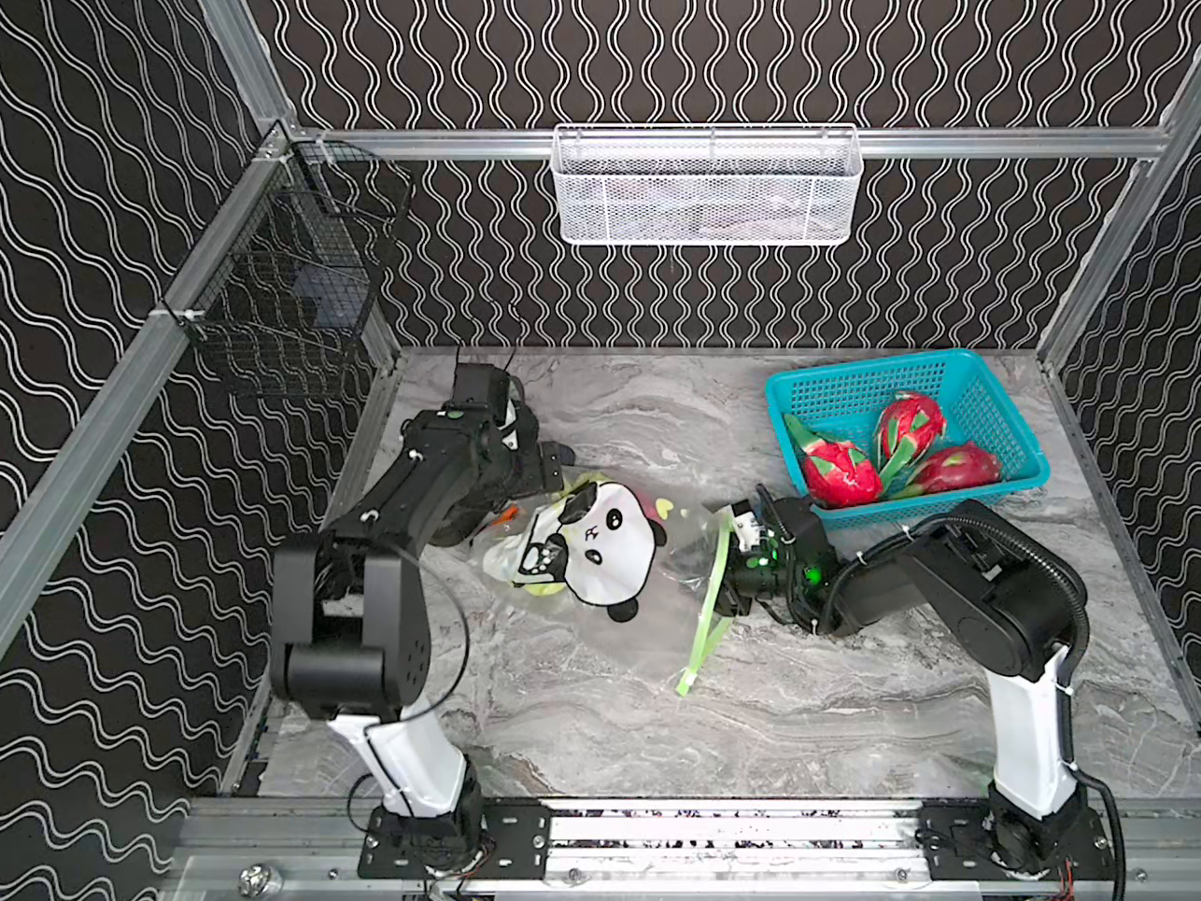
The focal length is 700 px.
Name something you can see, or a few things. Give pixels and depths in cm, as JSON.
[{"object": "black wire basket", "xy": [299, 279], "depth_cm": 92.7}]
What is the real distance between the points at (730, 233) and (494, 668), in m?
0.641
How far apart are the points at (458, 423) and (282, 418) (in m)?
0.437
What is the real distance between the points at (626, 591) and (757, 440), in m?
0.355
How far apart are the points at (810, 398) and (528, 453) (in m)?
0.460
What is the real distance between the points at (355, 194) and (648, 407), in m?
0.546
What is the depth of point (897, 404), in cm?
105.0
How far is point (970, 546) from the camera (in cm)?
62.0
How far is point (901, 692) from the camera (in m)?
0.869
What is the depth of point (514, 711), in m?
0.851
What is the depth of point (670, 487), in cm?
105.1
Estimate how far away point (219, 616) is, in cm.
83.1
